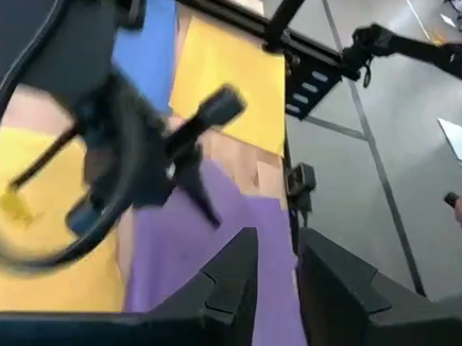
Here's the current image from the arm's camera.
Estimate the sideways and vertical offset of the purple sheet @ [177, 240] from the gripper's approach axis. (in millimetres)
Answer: The gripper should go 97 mm left and 172 mm down.
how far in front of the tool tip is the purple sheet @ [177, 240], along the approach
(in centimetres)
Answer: About 30.8 cm, forward only.
